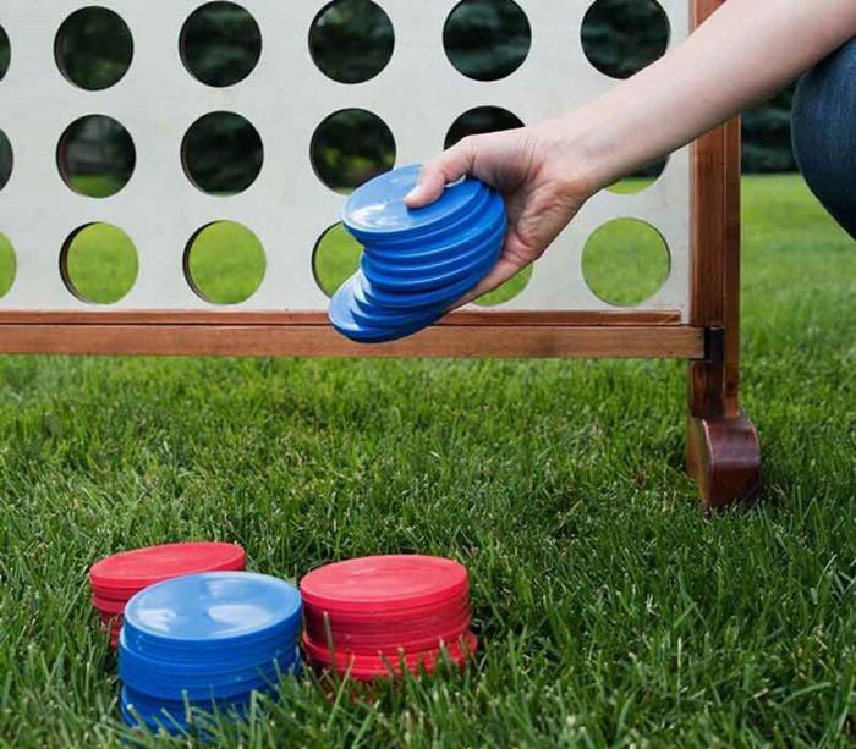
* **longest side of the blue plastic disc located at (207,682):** 0.1 m
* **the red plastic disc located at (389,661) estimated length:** 0.1 m
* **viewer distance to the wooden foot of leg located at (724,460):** 1.8 m
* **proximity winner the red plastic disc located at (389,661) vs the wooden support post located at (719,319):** the red plastic disc
